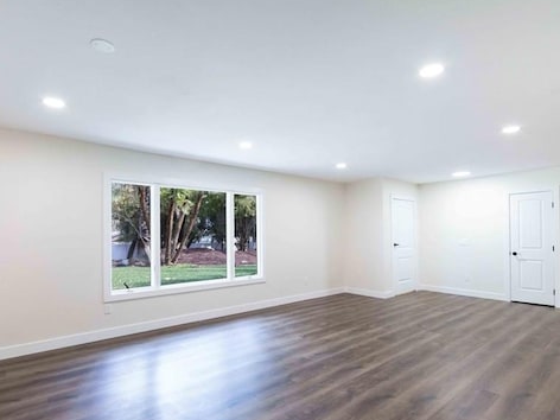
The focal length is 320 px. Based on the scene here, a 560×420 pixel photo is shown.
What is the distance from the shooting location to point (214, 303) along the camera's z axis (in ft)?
16.6

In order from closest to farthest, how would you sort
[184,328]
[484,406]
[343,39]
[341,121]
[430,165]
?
[343,39] < [484,406] < [341,121] < [184,328] < [430,165]

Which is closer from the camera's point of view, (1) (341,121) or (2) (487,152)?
(1) (341,121)

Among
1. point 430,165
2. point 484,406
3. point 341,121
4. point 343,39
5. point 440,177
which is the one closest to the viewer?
point 343,39

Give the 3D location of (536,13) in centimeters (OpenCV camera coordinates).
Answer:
(137, -105, 184)

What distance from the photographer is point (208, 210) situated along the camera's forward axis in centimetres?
538

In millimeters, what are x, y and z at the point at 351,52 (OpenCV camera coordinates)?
(465, -1024, 2175)

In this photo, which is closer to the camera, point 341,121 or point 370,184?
point 341,121

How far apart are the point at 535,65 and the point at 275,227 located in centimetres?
438

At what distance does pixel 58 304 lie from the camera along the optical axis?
11.9ft

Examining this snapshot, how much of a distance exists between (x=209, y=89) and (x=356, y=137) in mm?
2024

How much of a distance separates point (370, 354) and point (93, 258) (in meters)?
3.56

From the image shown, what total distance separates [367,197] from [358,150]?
2590 millimetres

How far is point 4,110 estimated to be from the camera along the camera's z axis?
9.81ft

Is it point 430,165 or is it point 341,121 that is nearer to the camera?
point 341,121

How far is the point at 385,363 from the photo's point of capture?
326 cm

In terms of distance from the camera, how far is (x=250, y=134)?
3.83 m

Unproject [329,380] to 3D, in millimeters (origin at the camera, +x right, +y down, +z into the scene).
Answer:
(444, 1558, 2849)

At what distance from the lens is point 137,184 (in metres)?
4.50

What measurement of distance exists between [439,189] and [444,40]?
19.5 ft

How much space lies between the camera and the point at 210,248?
5394 mm

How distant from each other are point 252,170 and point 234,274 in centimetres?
189

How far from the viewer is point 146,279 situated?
4513mm
